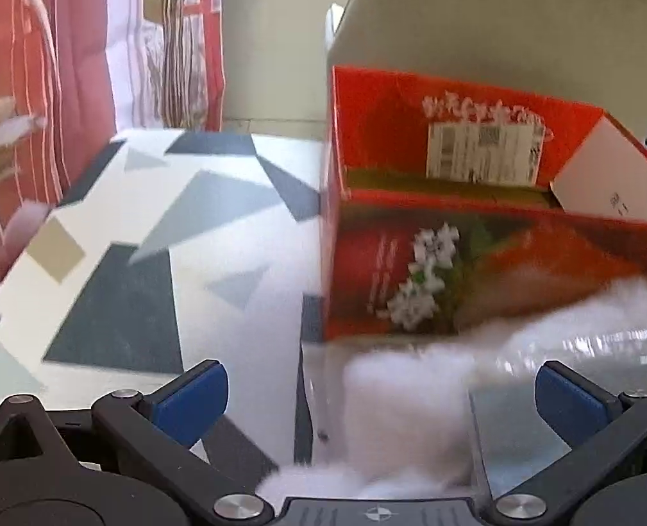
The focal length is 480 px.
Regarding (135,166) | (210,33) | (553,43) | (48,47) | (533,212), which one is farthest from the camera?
(210,33)

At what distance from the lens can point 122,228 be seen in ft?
1.40

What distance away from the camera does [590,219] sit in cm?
27.2

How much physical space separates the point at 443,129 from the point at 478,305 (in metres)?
0.22

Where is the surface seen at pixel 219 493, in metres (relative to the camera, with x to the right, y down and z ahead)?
(-0.016, 0.034, 0.065)

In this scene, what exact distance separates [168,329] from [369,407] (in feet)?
0.60

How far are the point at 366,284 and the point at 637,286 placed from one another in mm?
181

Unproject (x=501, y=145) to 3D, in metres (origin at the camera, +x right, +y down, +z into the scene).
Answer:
(0.188, -0.126, 0.477)

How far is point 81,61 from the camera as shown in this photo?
446 mm

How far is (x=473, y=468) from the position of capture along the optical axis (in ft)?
0.62

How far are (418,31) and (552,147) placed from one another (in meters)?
0.20

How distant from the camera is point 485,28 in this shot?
1.413 ft

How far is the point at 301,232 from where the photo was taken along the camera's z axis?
1.455ft

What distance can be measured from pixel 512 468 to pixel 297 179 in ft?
1.29

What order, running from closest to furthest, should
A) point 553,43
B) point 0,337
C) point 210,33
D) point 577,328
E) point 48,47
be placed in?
1. point 577,328
2. point 0,337
3. point 48,47
4. point 553,43
5. point 210,33

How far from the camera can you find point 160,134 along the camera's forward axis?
22.45 inches

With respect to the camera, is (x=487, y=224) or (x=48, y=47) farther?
(x=48, y=47)

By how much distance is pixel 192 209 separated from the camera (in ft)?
1.50

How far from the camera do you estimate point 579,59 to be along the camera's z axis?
436mm

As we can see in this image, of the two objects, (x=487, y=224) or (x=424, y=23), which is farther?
(x=424, y=23)

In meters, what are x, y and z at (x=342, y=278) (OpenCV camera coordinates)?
(0.012, 0.010, 0.305)

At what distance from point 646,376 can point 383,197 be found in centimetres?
17.8

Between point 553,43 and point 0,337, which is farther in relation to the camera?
point 553,43
